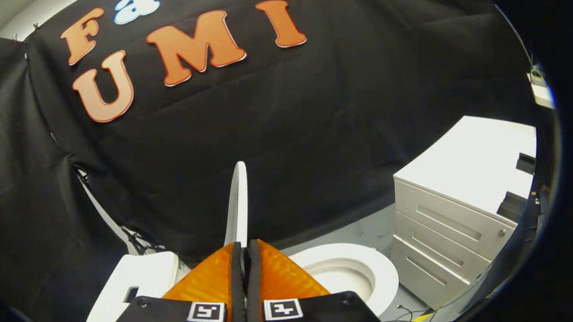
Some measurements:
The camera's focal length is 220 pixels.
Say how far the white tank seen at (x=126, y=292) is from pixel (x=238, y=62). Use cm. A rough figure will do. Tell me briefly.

roughly 106 cm

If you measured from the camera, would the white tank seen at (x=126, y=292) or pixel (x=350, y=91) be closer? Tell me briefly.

The closer one is the white tank seen at (x=126, y=292).

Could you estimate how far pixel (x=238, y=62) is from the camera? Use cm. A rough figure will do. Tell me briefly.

That's 87 cm.

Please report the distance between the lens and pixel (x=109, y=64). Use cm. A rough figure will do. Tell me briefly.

It's about 67 cm away.

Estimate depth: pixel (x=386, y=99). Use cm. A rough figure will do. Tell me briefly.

114 cm from the camera.

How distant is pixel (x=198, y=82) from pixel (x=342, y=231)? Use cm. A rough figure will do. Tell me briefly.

approx 133 cm

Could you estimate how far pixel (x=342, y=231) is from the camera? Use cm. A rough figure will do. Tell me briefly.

It's about 137 cm away.

